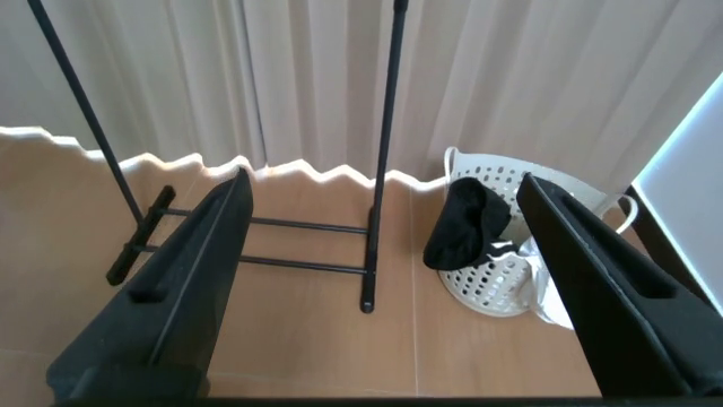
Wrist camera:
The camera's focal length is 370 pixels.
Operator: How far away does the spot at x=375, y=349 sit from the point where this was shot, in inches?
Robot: 38.4
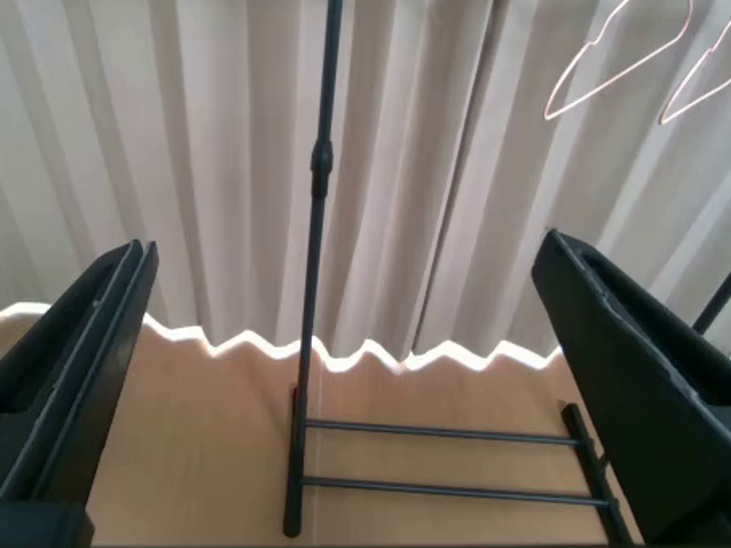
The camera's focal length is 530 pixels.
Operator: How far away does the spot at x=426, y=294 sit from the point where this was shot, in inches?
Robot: 56.6
